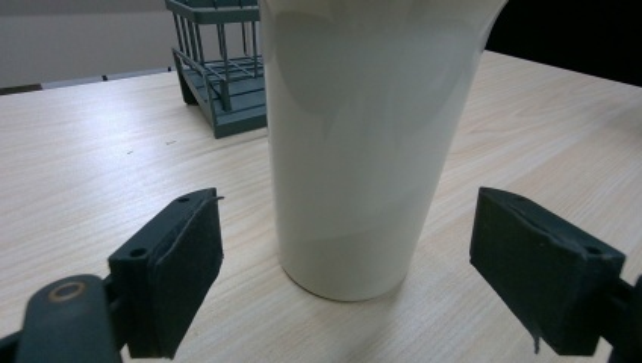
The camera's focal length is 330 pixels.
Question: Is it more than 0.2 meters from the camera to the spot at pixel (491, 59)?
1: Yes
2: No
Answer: 1

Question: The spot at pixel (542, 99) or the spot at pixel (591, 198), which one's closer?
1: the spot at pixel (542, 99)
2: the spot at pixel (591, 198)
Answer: 2

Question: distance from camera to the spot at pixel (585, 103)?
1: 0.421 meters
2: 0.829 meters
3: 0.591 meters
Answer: 1

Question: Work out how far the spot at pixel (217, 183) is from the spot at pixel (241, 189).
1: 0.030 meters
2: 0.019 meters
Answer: 2

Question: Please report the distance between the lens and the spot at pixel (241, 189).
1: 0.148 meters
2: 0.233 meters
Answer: 2

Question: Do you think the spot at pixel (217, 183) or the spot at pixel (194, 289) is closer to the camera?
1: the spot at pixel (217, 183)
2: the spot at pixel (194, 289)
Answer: 2

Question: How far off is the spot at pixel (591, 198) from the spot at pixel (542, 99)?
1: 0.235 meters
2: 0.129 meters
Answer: 1

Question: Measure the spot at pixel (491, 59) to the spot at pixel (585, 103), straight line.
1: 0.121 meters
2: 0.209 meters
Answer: 2

